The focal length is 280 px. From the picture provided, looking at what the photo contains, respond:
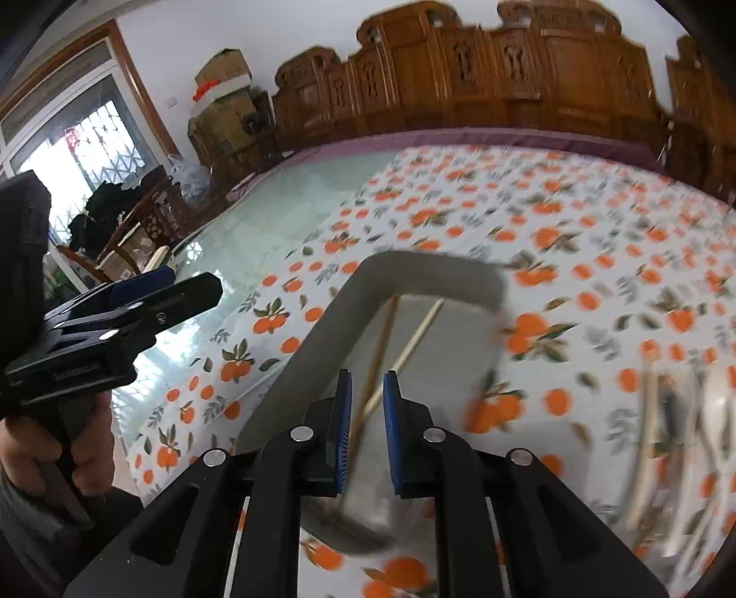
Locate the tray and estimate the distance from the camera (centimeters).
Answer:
[322, 350], 21.8 centimeters

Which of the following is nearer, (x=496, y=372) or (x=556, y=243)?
(x=496, y=372)

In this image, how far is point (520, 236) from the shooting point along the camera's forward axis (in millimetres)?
278

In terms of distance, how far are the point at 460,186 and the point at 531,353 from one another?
302 mm

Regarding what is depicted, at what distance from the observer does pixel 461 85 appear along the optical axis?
85.8 cm

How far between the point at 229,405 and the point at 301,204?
17.34 inches

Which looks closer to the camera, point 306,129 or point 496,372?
point 496,372

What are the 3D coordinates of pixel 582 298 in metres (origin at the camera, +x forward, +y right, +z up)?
(0.201, 0.194, 0.011)

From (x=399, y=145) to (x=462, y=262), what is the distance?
39.85 inches

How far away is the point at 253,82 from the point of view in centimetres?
145.3

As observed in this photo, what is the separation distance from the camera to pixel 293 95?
1364 millimetres

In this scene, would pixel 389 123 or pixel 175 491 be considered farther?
pixel 389 123

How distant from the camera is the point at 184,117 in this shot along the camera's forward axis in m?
1.410

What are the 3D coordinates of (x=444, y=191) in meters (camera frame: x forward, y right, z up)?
(0.393, 0.119, 0.181)

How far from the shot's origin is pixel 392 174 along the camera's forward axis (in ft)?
1.634

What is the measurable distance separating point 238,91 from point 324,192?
167.8cm

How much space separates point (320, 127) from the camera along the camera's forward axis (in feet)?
4.647

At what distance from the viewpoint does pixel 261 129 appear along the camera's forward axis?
144.5cm
